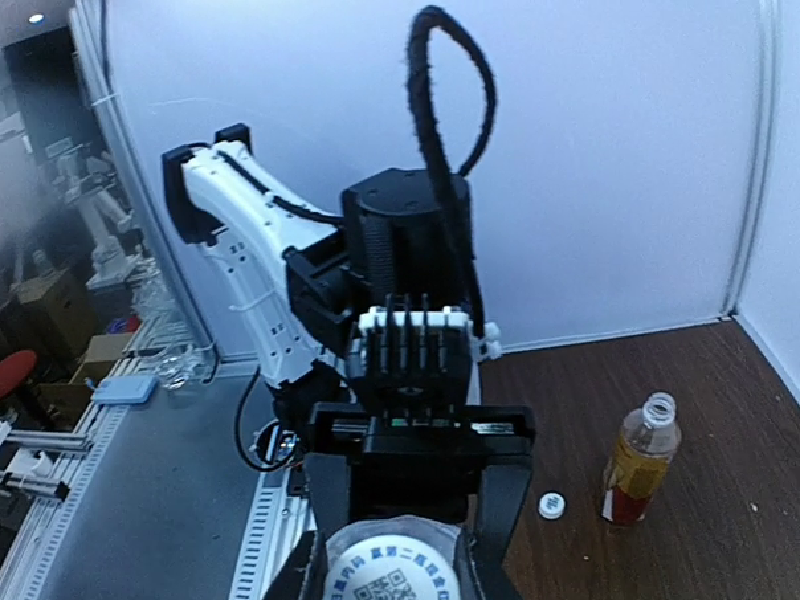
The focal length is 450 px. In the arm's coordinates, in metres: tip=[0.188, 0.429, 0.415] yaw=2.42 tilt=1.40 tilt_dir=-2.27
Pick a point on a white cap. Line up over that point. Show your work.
White cap: pixel (392, 583)
Going straight down, the gripper lands at: (390, 556)
Error right in the image ≈ 0.002 m
Error up in the image ≈ -0.009 m
Image right, in the arm's axes = (cos(yaw), sin(yaw)) = (cos(2.42), sin(2.42)) = (-0.751, 0.661)
Image up, in the arm's axes = (-sin(yaw), cos(yaw)) = (-0.661, -0.751)
Move = error right * image right + error up * image up = 0.002 * (-0.751, 0.661) + (-0.009) * (-0.661, -0.751) = (0.004, 0.008) m
New position = tip + move = (0.188, 0.429) + (0.004, 0.008) = (0.192, 0.437) m
Distance to move = sqrt(0.004^2 + 0.008^2) = 0.009 m
Lined up to begin with (within 0.02 m)? 0.009 < 0.02, so yes
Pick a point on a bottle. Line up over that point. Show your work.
Bottle: pixel (650, 436)
Going straight down, the gripper lands at: (390, 556)
Error right in the image ≈ 0.216 m
Error up in the image ≈ 0.194 m
Image right, in the arm's axes = (cos(yaw), sin(yaw)) = (cos(2.42), sin(2.42)) = (-0.751, 0.661)
Image up, in the arm's axes = (-sin(yaw), cos(yaw)) = (-0.661, -0.751)
Move = error right * image right + error up * image up = 0.216 * (-0.751, 0.661) + 0.194 * (-0.661, -0.751) = (-0.290, -0.003) m
New position = tip + move = (0.188, 0.429) + (-0.290, -0.003) = (-0.102, 0.426) m
Distance to move = sqrt((-0.290)^2 + (-0.003)^2) = 0.290 m
Lined up to begin with (within 0.02 m)? 0.290 >= 0.02, so no
